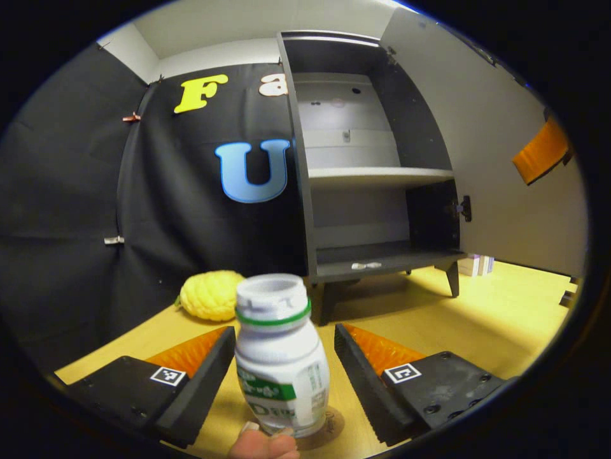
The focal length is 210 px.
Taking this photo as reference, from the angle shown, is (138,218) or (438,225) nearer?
(438,225)

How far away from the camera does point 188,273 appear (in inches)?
29.43

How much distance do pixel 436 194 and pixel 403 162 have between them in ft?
0.735

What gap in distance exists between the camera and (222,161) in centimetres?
76.0

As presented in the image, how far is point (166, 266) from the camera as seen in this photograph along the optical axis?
721mm

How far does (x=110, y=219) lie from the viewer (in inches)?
23.45

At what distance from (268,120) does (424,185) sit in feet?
2.375

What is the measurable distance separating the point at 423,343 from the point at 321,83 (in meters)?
0.955

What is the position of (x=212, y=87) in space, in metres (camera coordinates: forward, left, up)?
(0.748, 0.461, 0.869)

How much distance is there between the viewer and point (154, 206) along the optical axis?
724 mm

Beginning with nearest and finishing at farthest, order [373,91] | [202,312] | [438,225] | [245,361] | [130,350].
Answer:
[245,361], [130,350], [202,312], [438,225], [373,91]

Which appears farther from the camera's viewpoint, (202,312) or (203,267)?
(203,267)

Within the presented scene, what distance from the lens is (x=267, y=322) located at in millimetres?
85

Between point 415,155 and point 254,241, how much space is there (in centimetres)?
67.9

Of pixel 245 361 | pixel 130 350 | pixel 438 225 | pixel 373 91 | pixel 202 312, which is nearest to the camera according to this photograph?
pixel 245 361

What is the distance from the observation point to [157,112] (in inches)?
27.18

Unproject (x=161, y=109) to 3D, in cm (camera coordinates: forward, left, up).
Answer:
(69.5, 73.0, 74.1)

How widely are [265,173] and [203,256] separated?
46.6 centimetres

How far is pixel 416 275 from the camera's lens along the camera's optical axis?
2.153 feet

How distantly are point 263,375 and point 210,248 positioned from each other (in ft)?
2.506

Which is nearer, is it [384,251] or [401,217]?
[384,251]

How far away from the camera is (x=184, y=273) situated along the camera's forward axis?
0.742m

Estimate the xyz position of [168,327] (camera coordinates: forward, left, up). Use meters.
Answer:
(0.358, 0.322, -0.273)
